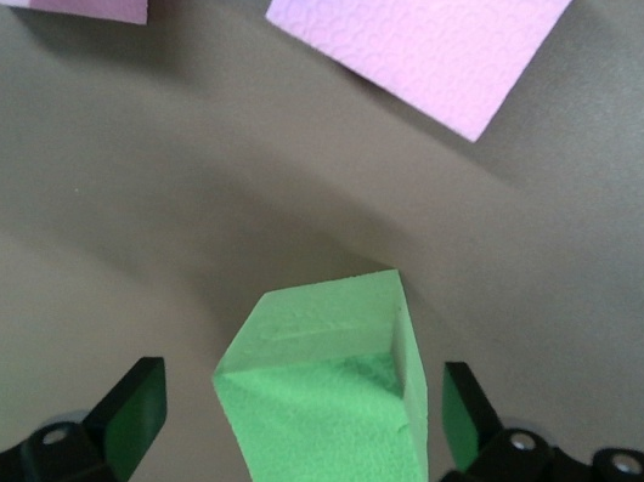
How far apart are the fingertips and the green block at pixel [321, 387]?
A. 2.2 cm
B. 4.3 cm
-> A
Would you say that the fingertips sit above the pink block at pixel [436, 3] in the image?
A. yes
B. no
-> B
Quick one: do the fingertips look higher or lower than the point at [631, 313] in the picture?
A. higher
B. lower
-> B
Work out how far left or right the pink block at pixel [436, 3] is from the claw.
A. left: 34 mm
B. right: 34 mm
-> B
